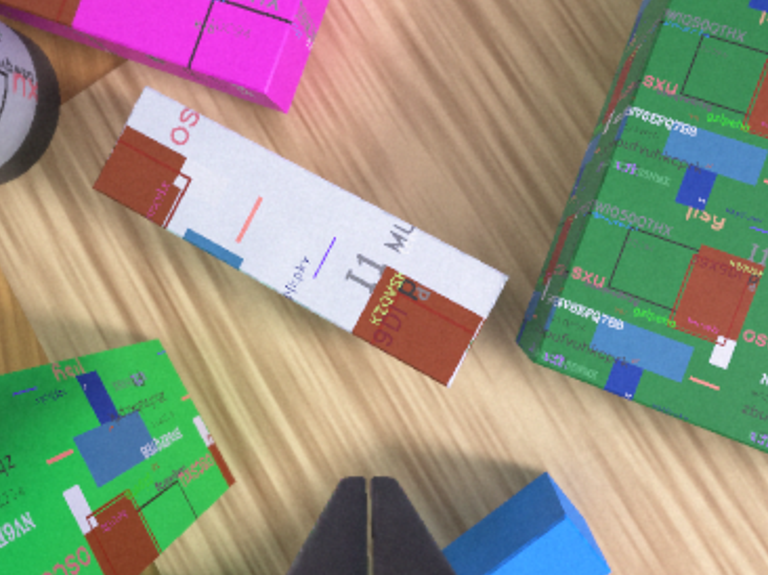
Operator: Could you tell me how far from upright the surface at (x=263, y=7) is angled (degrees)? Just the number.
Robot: 90
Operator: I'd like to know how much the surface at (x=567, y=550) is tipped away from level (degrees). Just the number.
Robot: 0
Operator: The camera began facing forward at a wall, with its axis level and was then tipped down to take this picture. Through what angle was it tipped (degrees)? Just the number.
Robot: 84
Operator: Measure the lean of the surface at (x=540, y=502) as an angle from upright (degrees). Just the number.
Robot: 0
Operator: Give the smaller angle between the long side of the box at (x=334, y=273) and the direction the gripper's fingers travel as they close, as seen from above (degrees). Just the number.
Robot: 28
